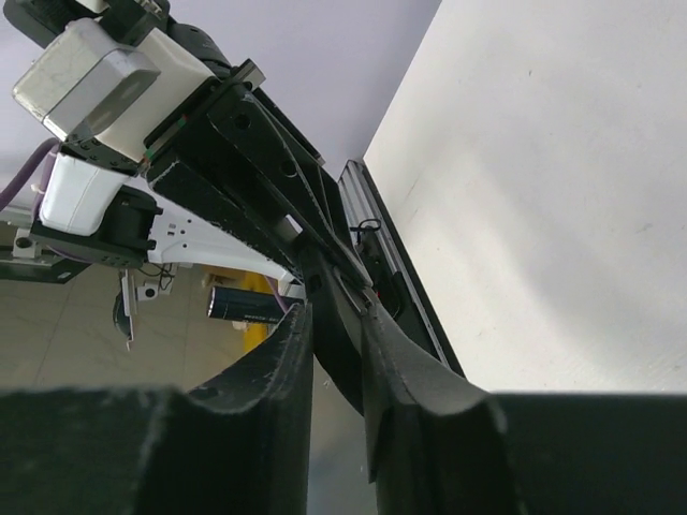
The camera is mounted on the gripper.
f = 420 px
Is the spot at pixel (161, 40) further back in the scene than the spot at pixel (339, 432)?
[1] Yes [2] No
Answer: [2] No
Which one is less deep in the scene, the spot at pixel (641, 111) or the spot at pixel (45, 135)?
[1] the spot at pixel (641, 111) [2] the spot at pixel (45, 135)
Answer: [1] the spot at pixel (641, 111)
Roughly how far is the spot at pixel (172, 240) from the spot at pixel (91, 311) in the actual scene?
[1] 137.2 cm [2] 255.4 cm
Answer: [2] 255.4 cm
Please tell me the depth of the spot at pixel (172, 240) as seen from the camera.
[1] 108.4 cm [2] 53.6 cm
Answer: [2] 53.6 cm
Estimate how far from the lens the spot at pixel (91, 311) is.
[1] 159.7 cm [2] 264.6 cm
Answer: [2] 264.6 cm
